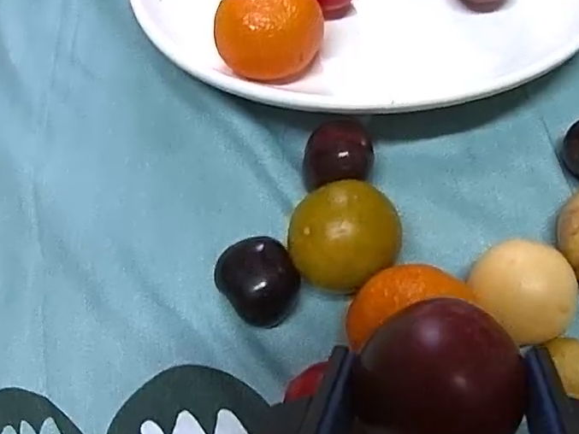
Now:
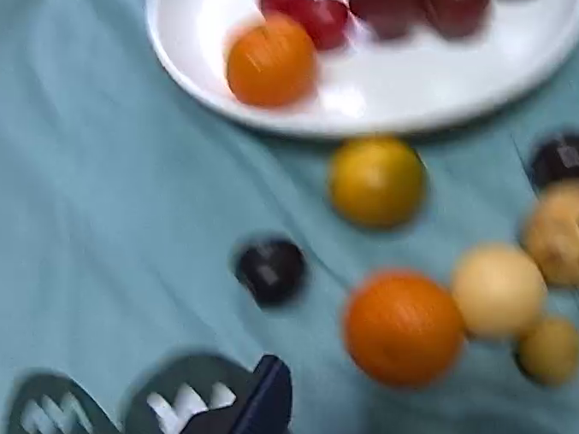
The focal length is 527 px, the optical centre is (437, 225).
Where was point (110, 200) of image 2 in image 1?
[84, 186]
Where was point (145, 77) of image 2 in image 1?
[123, 44]
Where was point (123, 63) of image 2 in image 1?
[99, 29]
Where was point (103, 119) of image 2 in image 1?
[76, 92]
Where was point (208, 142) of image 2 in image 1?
[195, 118]
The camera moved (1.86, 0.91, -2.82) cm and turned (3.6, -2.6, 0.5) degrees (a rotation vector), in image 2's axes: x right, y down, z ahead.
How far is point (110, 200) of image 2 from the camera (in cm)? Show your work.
Same point in image 1: (84, 186)
Lens distortion: too large to triangulate
Depth by eye: about 22.4 cm
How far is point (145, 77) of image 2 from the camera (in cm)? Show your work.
Same point in image 1: (123, 44)
Lens distortion: too large to triangulate
Depth by eye: about 25.9 cm
